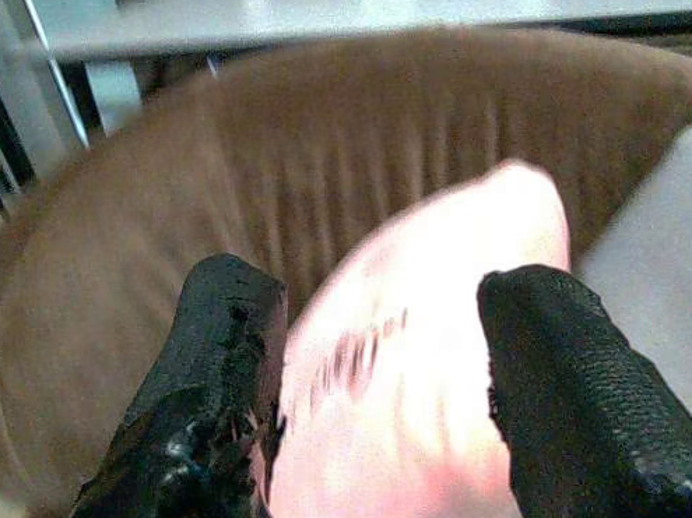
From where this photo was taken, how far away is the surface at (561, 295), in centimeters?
8.2 centimeters
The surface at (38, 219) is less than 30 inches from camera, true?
Yep
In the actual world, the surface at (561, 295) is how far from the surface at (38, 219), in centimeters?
51.3 centimeters
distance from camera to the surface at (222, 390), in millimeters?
65 millimeters
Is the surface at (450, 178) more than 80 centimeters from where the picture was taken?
Nope
